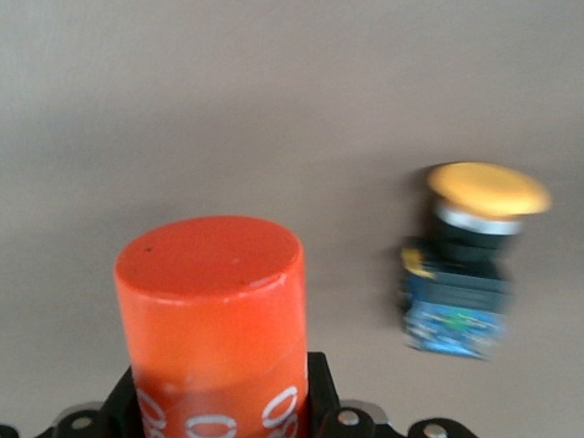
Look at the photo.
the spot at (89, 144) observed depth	8.0 inches.
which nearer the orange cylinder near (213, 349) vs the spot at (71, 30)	The orange cylinder near (213, 349).
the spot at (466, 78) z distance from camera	7.5 inches.
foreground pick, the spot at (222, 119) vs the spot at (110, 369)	The spot at (222, 119).
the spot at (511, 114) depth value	7.7 inches.
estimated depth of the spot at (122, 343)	9.7 inches.
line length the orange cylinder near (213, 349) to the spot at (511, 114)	6.1 inches.
